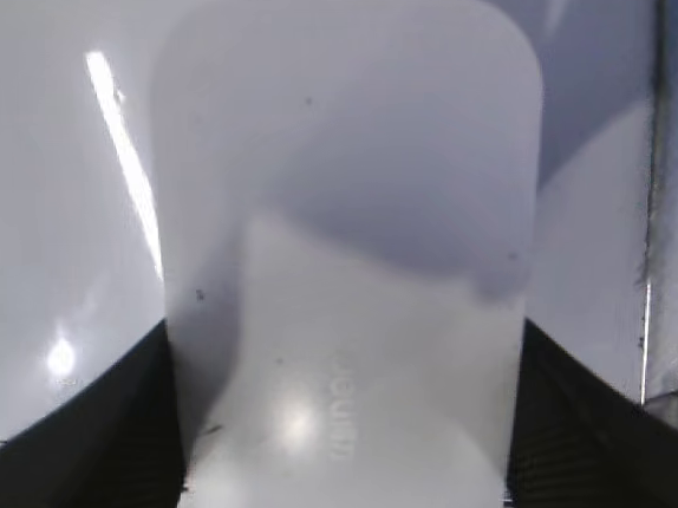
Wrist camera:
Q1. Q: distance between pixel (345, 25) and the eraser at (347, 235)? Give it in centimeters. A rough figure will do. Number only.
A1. 3

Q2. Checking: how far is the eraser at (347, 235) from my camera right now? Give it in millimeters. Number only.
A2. 102

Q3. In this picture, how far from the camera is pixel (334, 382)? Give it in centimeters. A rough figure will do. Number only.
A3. 11

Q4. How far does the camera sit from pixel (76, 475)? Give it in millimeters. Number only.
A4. 69

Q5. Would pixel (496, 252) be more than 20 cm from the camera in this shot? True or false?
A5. False.

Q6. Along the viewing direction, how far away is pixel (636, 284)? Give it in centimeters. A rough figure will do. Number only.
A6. 16

